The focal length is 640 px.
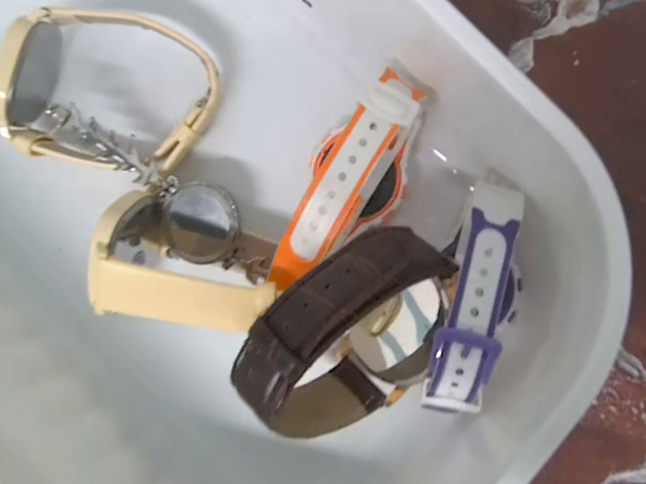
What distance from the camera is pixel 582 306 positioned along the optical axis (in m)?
0.160

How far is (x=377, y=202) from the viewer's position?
0.210m

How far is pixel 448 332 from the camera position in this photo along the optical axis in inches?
7.01

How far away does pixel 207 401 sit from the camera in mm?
224

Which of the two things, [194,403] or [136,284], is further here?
[194,403]

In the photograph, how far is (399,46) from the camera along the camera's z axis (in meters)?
0.186

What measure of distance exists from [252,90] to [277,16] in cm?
2.6

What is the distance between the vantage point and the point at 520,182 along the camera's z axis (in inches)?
7.07

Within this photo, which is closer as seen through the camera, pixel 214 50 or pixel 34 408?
pixel 34 408

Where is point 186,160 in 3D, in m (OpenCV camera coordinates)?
(-0.047, -0.027, 0.229)

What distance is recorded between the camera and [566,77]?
0.219 meters

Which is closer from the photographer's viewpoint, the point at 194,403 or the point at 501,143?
the point at 501,143

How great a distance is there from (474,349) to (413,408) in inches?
1.84

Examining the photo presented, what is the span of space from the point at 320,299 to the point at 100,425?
8.7cm

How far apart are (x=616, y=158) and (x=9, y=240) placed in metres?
0.214

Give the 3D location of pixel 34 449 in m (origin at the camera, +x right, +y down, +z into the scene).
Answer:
(-0.077, 0.052, 0.181)

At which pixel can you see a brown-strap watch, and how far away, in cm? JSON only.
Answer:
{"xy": [328, 333], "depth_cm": 16.6}

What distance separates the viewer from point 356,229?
0.209 m
